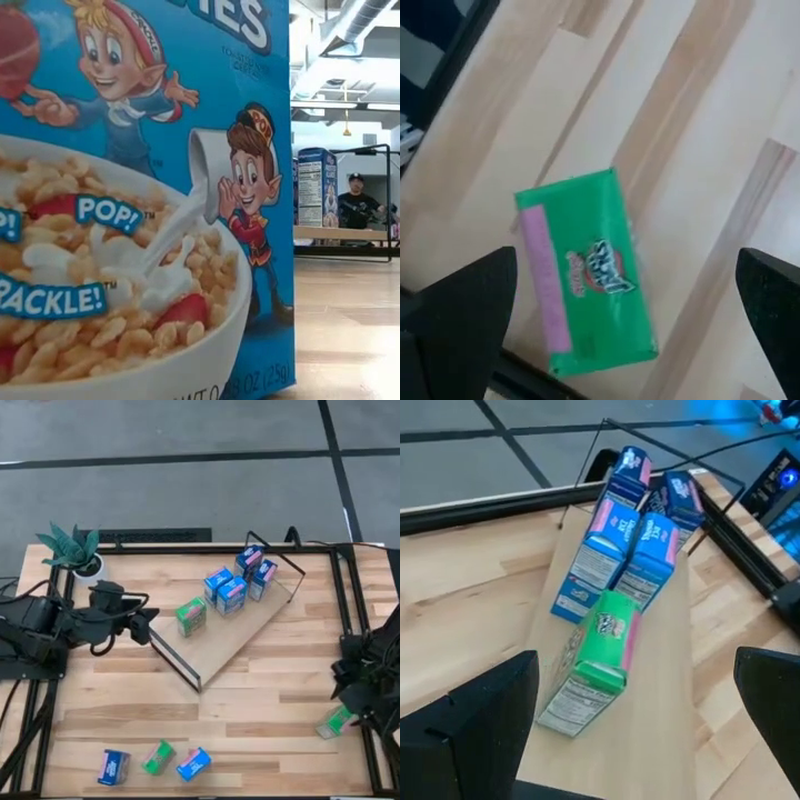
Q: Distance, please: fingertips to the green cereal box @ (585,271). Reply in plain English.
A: Measured from the fingertips, the green cereal box @ (585,271) is 2.3 centimetres away.
